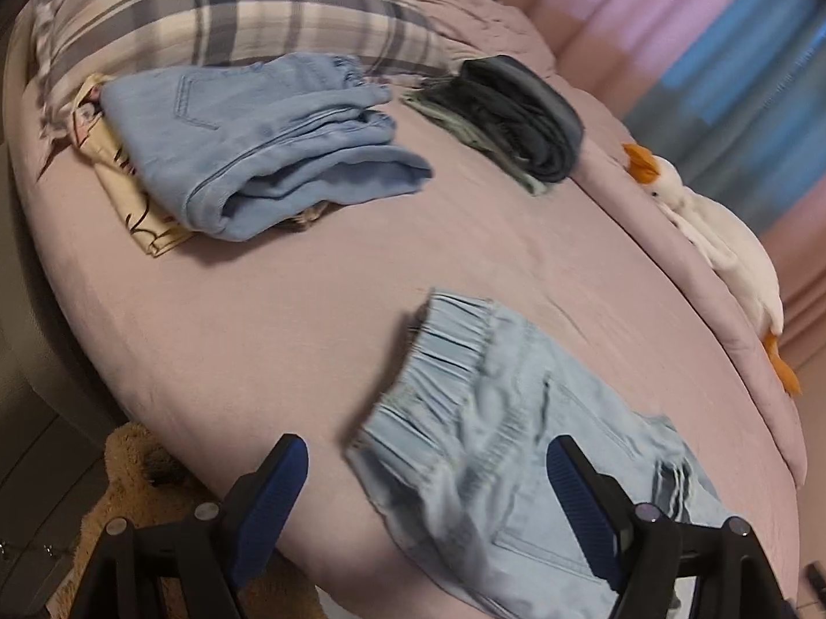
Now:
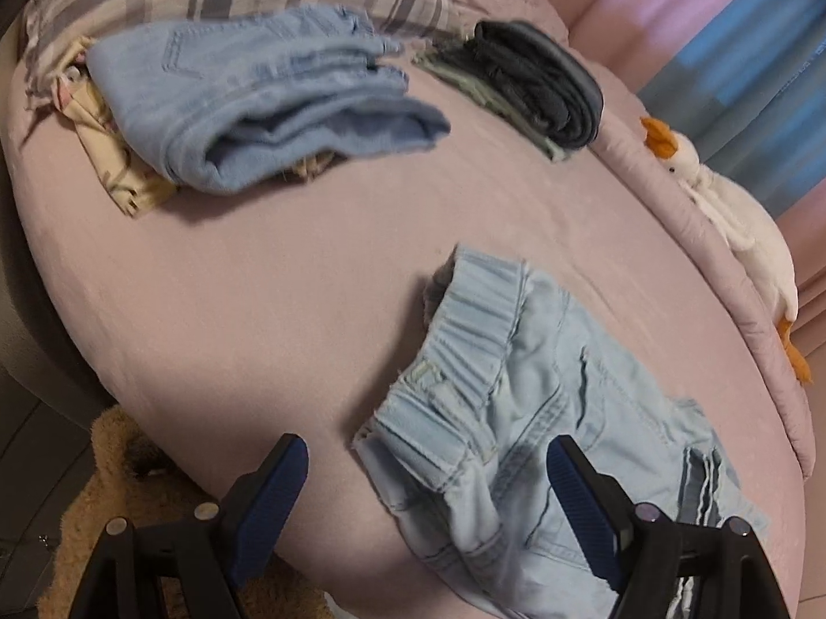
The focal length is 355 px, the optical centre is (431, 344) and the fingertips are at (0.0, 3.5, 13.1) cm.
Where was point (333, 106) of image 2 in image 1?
[328, 161]
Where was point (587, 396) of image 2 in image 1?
[548, 414]
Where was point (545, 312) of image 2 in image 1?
[508, 344]
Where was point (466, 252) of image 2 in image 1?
[440, 293]
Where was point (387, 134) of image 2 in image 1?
[377, 180]
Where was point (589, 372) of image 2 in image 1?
[551, 393]
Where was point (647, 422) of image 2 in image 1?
[611, 436]
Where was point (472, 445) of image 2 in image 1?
[443, 453]
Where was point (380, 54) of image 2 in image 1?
[371, 105]
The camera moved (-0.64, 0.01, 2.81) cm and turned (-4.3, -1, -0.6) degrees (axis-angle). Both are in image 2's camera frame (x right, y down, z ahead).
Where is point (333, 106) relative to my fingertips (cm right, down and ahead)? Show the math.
Match in image 1: (328, 161)
Lens distortion: too large to triangulate
Estimated depth ≈ 14.7 cm
Right of the camera ≈ -5.0 cm
Down from the camera ≈ -12.2 cm
From the fingertips = (right, down, depth) − fingertips = (-5.0, -12.2, 14.7) − (0.0, 3.5, 13.1) = (-5.0, -15.7, 1.6) cm
Between the fingers? no
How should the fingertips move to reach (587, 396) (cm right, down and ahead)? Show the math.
Match in image 1: (548, 414)
Lens distortion: too large to triangulate
Estimated depth ≈ 14.6 cm
Right of the camera ≈ 6.9 cm
Down from the camera ≈ 2.3 cm
From the fingertips = (right, down, depth) − fingertips = (6.9, 2.3, 14.6) − (0.0, 3.5, 13.1) = (6.9, -1.2, 1.5) cm
Between the fingers? no
